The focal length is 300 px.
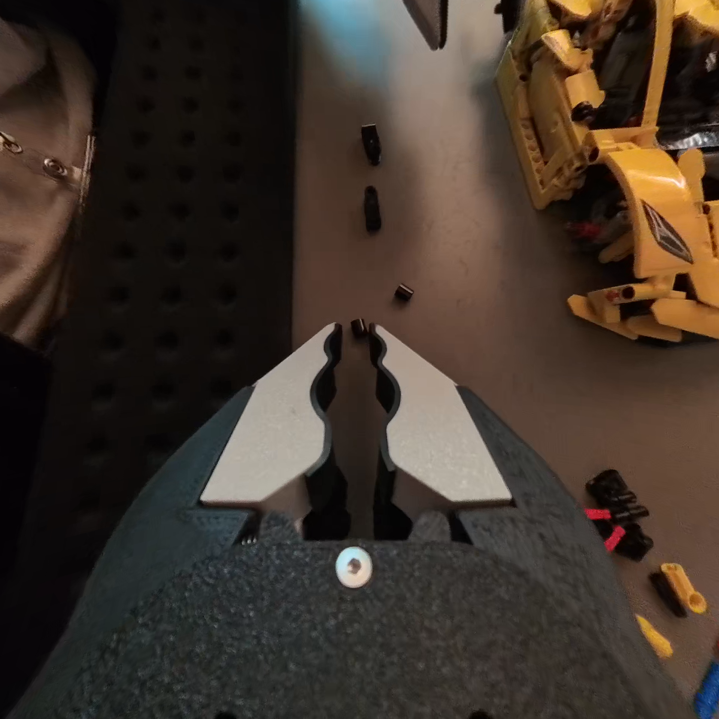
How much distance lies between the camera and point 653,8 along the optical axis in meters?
0.128

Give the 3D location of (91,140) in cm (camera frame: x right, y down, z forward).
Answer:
(-16.5, -13.5, 18.6)

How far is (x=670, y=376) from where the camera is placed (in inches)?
6.10

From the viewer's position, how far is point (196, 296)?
0.444 ft

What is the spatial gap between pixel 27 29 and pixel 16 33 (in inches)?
0.76

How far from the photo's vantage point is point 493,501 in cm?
6.3

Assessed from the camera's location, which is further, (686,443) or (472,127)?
(472,127)

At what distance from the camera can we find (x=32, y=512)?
113mm

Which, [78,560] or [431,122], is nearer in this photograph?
[78,560]

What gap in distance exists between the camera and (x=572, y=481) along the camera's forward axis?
0.142 metres

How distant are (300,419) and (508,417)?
0.111m

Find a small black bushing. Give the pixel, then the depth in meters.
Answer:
(358, 330), 0.152 meters

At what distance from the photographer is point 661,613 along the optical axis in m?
0.132

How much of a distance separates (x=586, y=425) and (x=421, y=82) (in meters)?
0.226

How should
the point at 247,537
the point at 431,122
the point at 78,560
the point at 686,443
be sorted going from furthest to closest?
the point at 431,122
the point at 686,443
the point at 78,560
the point at 247,537

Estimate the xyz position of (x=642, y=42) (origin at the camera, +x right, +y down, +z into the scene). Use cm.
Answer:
(13.8, -15.5, 14.7)

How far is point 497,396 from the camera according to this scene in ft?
0.493

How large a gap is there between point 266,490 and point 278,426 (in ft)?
0.062
